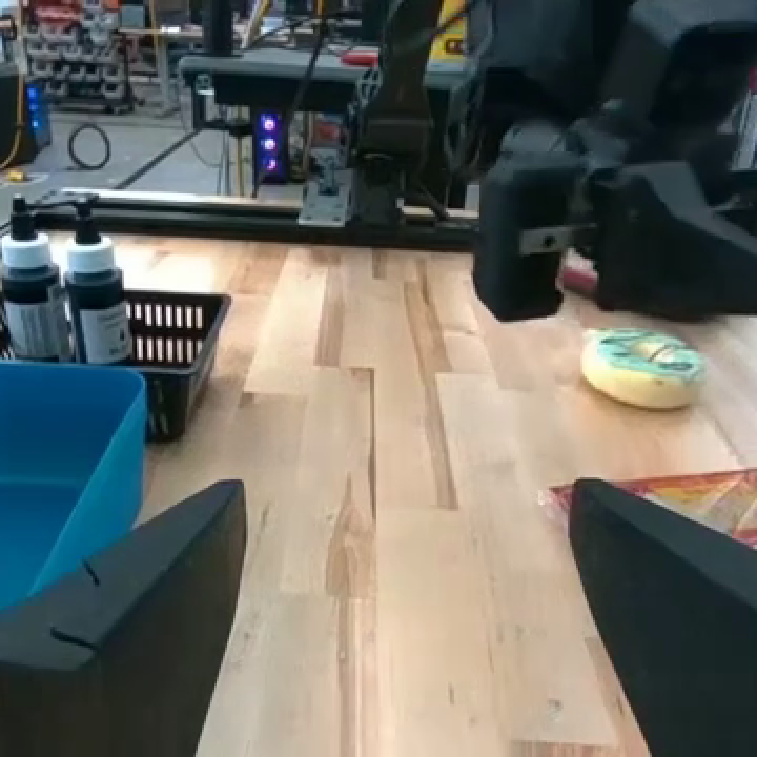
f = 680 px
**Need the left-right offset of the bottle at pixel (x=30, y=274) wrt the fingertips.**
200 mm left

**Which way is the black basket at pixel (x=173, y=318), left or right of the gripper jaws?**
left

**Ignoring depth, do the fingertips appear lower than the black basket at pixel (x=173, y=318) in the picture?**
yes

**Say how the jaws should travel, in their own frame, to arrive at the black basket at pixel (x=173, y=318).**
130 mm left, 58 mm down, 347 mm forward

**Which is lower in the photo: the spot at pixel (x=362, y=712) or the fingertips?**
the spot at pixel (x=362, y=712)

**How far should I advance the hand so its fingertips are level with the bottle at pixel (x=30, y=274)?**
302 mm

